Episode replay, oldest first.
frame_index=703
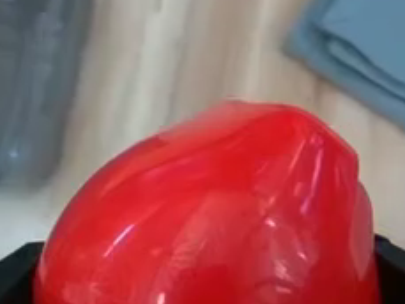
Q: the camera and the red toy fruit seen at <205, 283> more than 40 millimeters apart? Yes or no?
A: yes
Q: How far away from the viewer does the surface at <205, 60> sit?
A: 280 millimeters
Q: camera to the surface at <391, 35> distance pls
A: 268 millimeters
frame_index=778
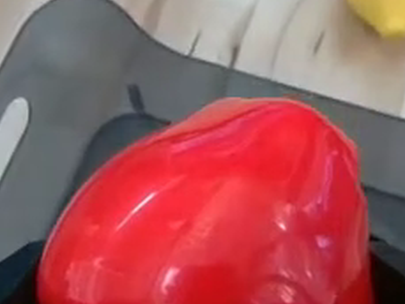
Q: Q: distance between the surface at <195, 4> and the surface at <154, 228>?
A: 235 millimeters
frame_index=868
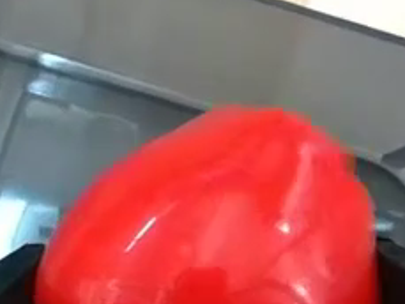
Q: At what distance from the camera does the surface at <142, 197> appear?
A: 82 millimeters
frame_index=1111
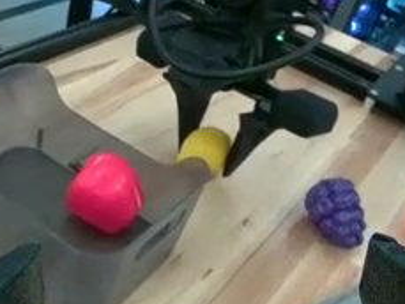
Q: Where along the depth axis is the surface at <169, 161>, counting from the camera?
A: 556 millimeters
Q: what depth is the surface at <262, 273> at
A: 469 millimeters
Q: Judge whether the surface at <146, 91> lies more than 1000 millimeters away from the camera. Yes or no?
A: no
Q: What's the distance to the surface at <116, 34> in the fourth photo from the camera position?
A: 743 millimeters
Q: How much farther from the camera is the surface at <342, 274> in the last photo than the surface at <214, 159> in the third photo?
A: 407 millimeters
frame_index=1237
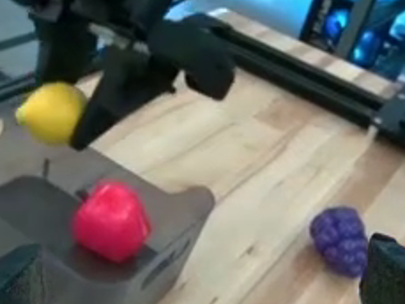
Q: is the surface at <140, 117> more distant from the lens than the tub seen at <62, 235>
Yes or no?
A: yes
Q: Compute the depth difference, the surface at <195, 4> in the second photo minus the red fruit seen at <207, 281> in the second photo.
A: 222 millimeters
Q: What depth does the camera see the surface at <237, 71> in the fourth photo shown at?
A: 451 millimeters
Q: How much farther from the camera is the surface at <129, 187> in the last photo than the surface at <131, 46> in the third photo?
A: 315 millimeters
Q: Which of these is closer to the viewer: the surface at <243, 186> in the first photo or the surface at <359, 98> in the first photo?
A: the surface at <243, 186> in the first photo
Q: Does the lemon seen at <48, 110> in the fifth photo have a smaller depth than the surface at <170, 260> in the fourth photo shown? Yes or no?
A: yes
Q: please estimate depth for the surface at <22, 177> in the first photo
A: 269 millimeters
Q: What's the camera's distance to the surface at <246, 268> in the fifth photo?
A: 493 millimeters
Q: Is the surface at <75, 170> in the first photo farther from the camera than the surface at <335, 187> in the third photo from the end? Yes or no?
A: yes
